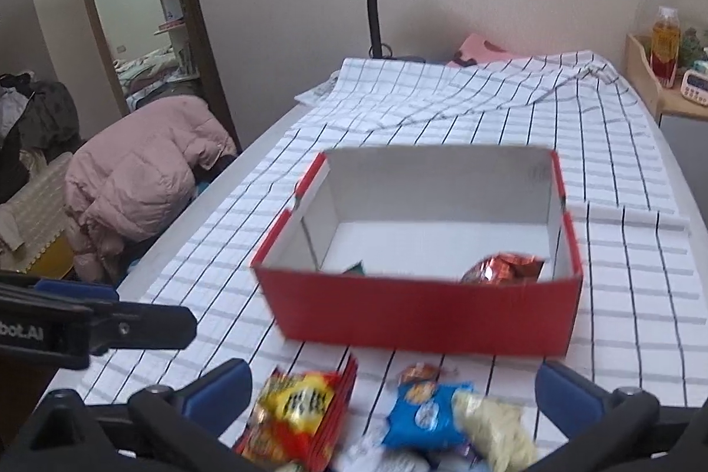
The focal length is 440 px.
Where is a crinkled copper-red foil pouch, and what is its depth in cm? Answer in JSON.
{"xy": [502, 268], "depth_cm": 40.5}
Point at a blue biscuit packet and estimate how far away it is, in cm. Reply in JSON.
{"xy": [425, 414], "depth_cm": 32.2}
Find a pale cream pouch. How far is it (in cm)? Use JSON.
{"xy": [496, 428], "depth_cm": 28.7}
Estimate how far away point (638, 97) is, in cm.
75.0
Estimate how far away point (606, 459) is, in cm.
6.4
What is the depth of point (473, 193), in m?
0.52
